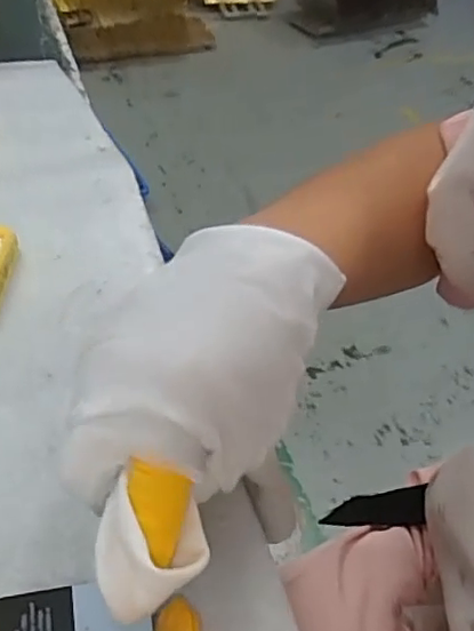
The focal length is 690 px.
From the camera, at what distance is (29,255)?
15.10 inches

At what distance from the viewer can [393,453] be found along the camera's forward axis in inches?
50.26

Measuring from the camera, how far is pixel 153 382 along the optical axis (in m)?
0.220

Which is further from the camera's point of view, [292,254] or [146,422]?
[292,254]

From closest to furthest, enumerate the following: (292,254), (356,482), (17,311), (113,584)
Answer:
(113,584)
(292,254)
(17,311)
(356,482)

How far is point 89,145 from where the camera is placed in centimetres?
47.1

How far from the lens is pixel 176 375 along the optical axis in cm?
22.2

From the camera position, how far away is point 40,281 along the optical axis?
1.228 ft

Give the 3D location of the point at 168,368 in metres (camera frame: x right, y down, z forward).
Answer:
(-0.022, 0.018, 0.222)

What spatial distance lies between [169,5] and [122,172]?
7.423ft

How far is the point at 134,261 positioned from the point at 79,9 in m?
2.204

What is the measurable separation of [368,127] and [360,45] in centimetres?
38.2

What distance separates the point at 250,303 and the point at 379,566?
274 mm

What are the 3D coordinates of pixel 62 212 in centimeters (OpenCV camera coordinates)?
(-10.4, -6.1, 41.4)

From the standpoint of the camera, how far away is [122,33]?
2191mm

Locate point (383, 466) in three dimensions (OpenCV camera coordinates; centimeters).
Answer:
(27.0, 28.2, 125.5)

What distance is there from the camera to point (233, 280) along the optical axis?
25.7 centimetres

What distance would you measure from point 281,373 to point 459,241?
0.404 ft

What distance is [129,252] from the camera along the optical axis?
1.311ft

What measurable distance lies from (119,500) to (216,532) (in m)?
0.060

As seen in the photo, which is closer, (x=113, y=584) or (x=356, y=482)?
(x=113, y=584)

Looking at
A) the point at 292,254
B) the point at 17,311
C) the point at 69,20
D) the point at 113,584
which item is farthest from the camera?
the point at 69,20

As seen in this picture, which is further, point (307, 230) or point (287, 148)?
point (287, 148)
